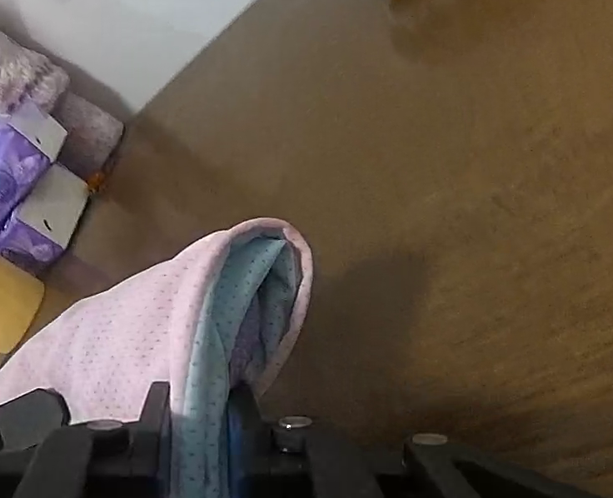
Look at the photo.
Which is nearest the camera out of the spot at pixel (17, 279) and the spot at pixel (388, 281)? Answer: The spot at pixel (388, 281)
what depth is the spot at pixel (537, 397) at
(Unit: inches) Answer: 6.4 inches
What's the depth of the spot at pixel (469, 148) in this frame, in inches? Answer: 9.7 inches
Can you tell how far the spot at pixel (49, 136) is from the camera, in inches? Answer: 25.1 inches
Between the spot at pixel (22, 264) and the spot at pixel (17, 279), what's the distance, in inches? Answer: 1.8 inches
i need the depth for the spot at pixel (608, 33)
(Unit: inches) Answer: 8.4 inches
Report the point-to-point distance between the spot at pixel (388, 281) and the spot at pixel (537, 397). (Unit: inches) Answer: 3.5 inches
